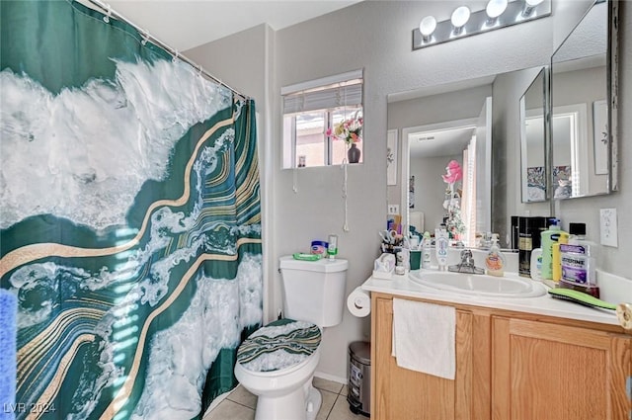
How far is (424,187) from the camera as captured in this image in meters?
1.52

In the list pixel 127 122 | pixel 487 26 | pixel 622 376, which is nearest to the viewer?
pixel 622 376

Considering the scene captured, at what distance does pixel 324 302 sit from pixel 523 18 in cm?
183

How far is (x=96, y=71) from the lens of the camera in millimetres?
948

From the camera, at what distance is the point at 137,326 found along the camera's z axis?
1063 mm

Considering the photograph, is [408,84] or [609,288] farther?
[408,84]

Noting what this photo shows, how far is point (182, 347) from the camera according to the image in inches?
49.0

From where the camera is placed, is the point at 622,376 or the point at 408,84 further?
the point at 408,84

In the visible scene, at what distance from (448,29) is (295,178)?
1245 mm

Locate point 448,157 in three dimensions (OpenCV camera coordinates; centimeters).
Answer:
(76, -30, 147)

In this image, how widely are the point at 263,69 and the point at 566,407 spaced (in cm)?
231

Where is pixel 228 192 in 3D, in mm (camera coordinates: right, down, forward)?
(-519, -106, 1522)

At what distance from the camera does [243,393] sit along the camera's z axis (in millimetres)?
1620

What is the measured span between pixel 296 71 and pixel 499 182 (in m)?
1.49

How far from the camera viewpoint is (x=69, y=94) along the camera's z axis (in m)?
0.87

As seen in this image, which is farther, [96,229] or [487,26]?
[487,26]

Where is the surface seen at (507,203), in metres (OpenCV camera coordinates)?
(1.00, -0.04, 1.34)

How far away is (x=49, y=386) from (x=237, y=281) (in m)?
0.87

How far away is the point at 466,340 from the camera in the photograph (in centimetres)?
100

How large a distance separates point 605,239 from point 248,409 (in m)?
1.88

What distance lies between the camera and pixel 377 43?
1.60 metres

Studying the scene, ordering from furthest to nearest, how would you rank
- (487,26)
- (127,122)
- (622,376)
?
(487,26), (127,122), (622,376)

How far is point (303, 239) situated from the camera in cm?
181
